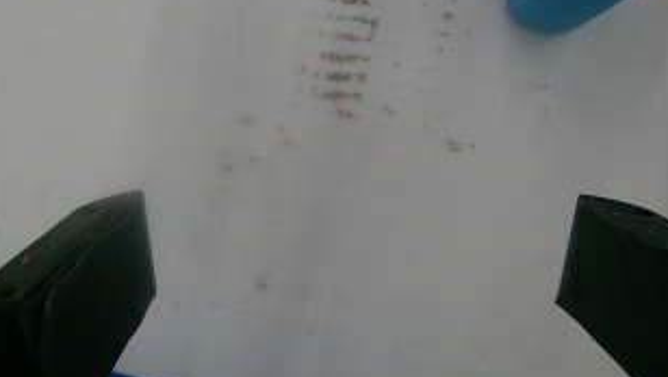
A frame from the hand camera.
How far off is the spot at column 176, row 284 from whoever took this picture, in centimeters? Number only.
29.5
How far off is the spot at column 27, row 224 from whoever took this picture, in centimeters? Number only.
29.6
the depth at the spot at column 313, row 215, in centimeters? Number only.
28.8
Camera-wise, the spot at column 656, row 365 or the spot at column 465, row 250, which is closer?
spot at column 656, row 365
